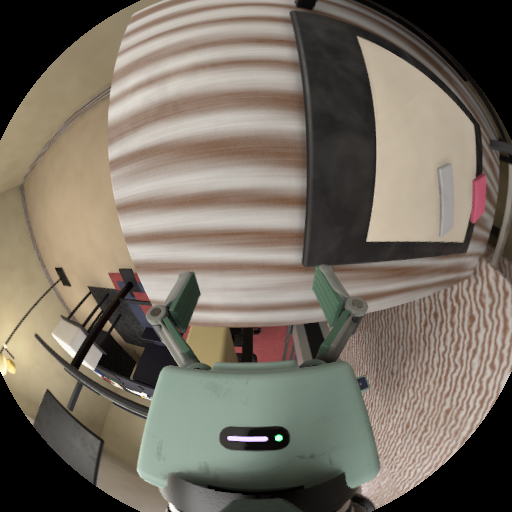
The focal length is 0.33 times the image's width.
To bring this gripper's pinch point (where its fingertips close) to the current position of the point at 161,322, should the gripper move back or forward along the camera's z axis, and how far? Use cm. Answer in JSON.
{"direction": "back", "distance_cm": 5.3}

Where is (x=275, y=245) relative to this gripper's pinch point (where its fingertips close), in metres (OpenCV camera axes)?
(0.023, -0.032, 0.057)

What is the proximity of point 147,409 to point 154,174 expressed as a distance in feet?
1.91

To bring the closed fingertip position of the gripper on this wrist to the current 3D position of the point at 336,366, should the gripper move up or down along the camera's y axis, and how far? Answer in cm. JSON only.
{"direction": "down", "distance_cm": 1.8}

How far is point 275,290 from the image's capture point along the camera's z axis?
22.3cm

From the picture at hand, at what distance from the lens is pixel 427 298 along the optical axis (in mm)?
496

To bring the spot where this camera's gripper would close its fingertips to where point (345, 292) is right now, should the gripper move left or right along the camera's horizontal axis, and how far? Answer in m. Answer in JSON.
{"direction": "right", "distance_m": 0.058}

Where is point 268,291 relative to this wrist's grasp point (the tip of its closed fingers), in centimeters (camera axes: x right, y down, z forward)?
(1.7, 2.8, 8.9)

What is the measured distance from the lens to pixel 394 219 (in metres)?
0.16

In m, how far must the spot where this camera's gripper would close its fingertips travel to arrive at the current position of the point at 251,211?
0.08

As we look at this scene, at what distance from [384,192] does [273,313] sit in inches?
8.79

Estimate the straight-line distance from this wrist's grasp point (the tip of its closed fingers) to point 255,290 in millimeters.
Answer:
92

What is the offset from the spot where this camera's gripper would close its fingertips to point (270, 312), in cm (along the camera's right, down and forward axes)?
(2.2, 6.5, 10.9)

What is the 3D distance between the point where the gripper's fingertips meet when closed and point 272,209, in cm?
8.0

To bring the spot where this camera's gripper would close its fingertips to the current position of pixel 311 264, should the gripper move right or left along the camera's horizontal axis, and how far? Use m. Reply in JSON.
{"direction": "right", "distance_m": 0.065}

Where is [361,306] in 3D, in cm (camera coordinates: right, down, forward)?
(6.2, 2.9, 8.2)

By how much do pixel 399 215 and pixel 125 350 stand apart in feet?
12.93

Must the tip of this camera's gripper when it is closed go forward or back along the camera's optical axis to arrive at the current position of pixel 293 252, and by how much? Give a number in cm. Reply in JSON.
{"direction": "forward", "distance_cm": 6.1}

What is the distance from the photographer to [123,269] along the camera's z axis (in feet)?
4.32

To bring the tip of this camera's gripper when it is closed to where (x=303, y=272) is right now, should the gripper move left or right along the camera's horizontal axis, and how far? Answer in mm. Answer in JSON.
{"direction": "right", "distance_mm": 61}
